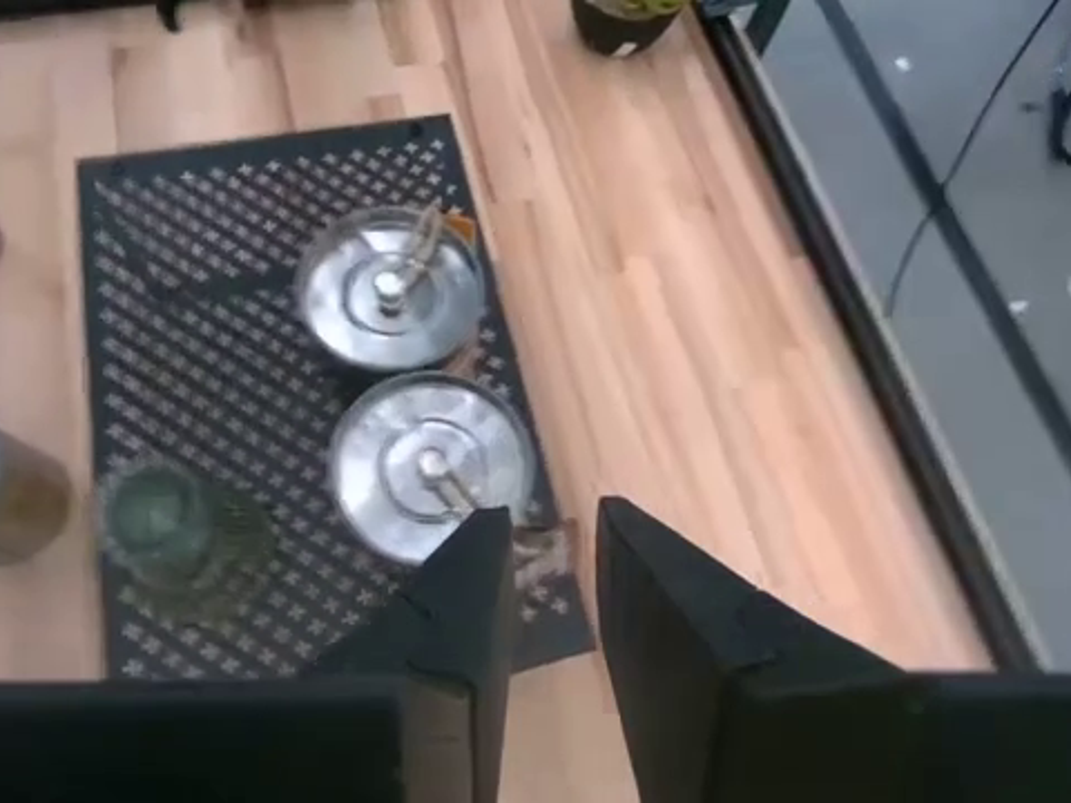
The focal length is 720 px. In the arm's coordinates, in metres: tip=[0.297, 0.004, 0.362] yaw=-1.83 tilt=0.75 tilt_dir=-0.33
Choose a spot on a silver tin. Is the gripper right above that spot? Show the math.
Silver tin: at (433, 447)
Going straight down, the gripper lands at: (461, 658)
Offset right in the picture ≈ -0.021 m
Offset up in the picture ≈ 0.066 m
Picture right, in the arm's axes = (cos(yaw), sin(yaw)) = (cos(-1.83), sin(-1.83)) = (-0.256, -0.967)
Picture up, in the arm's axes = (-sin(yaw), cos(yaw)) = (0.967, -0.256)
Move = offset right × picture right + offset up × picture up = -0.021 × (-0.256, -0.967) + 0.066 × (0.967, -0.256) = (0.069, 0.003) m
Target = tip + move = (0.297, 0.004) + (0.069, 0.003) = (0.366, 0.007) m
Length of the move = √(0.069² + 0.003²) = 0.069 m
Lined up (within 0.02 m)? 0.069 ≥ 0.02, so no
